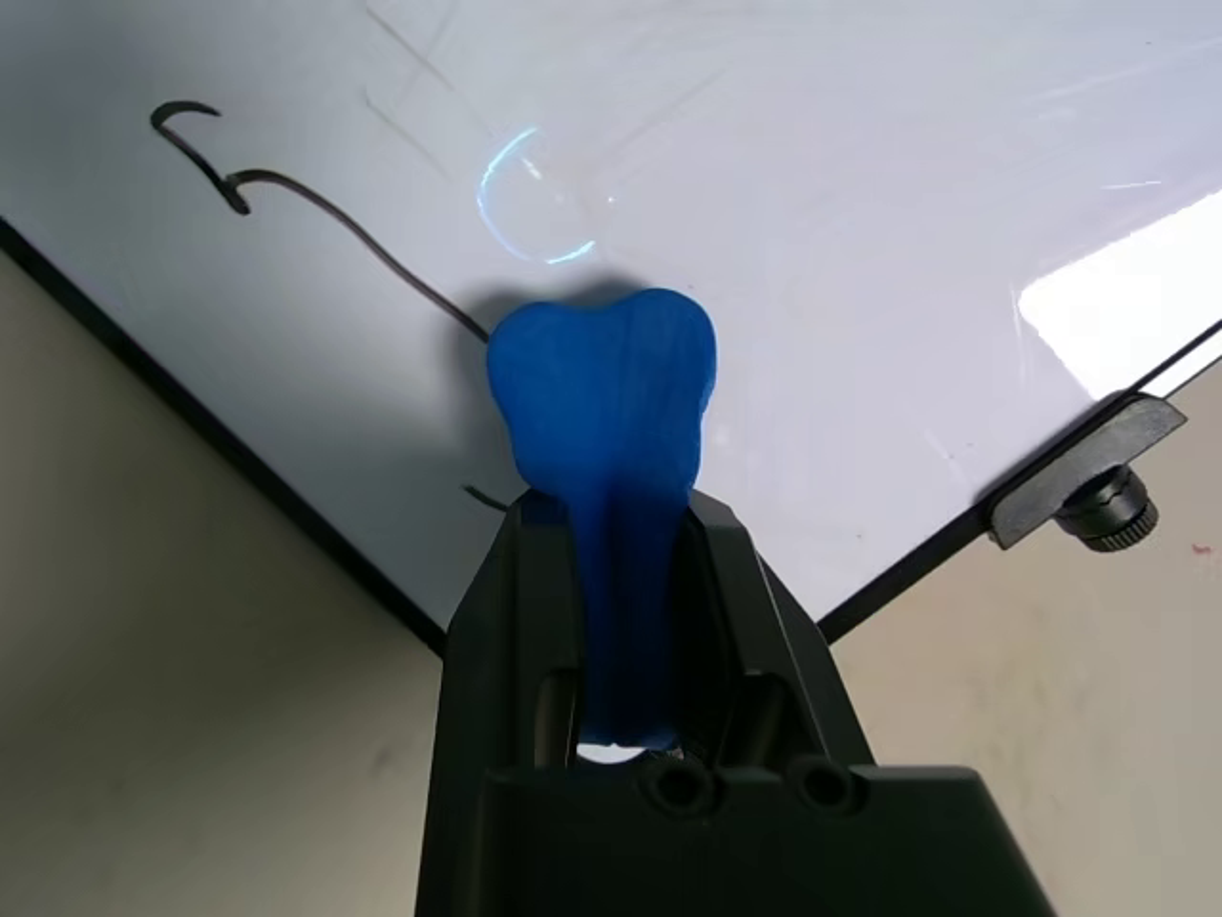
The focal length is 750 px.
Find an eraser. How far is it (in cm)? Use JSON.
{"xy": [602, 409], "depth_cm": 12.2}
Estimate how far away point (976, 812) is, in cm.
6.5
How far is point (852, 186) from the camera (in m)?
0.125
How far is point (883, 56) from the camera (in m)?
0.117
